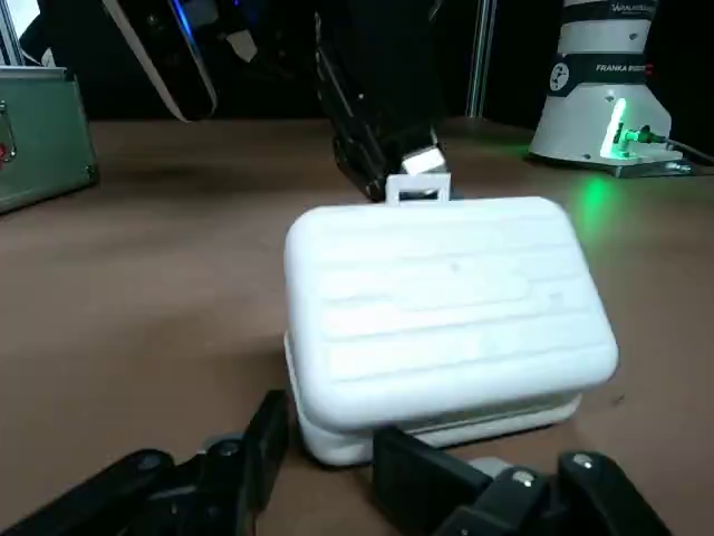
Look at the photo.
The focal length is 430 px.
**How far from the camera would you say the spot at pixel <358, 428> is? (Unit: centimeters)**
I'd say 12.7 centimeters.

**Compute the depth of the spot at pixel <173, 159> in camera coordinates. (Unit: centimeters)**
The camera is 63.8 centimeters from the spot at pixel <173, 159>.

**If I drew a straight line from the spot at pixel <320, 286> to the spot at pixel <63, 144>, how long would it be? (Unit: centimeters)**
They're about 43.9 centimeters apart.

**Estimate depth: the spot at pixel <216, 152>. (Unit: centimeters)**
I'd say 69.2 centimeters.

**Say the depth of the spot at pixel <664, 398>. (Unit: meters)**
It's about 0.183 meters away.

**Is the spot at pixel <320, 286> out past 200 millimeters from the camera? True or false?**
False.

